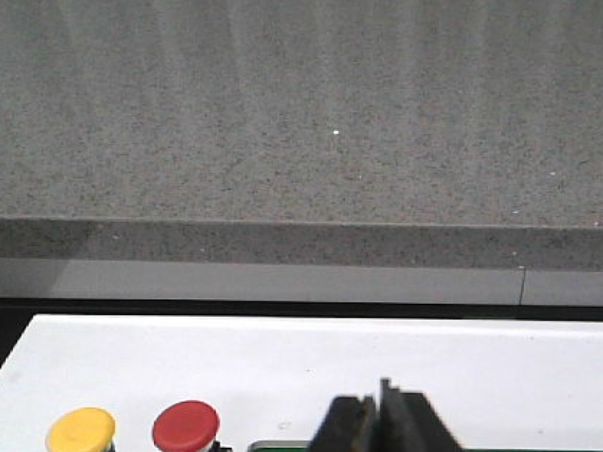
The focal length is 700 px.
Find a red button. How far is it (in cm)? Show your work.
Position in the image: (186, 428)
Endpoints: (153, 427), (218, 427)
Size in the image = 218 - 153 = 65 px
True size ≈ 3.8 cm
Distance = focal length × true size / size in the image = 700 × 3.8 / 65 = 40.9 cm
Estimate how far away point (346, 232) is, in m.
0.542
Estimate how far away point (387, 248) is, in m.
0.550
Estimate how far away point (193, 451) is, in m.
0.408
